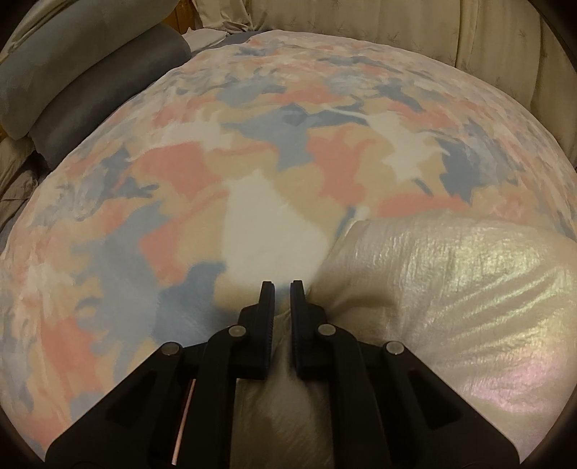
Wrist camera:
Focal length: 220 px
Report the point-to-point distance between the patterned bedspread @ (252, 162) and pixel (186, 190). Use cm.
7.8 centimeters
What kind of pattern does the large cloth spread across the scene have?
Irregular, blotchy patches
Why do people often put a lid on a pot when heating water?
A lid traps heat and steam, so the water boils faster.
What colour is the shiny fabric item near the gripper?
The shiny fabric item is a pale cream or off-white colour.
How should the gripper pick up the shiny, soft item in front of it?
Pinch a fold gently and lift slowly
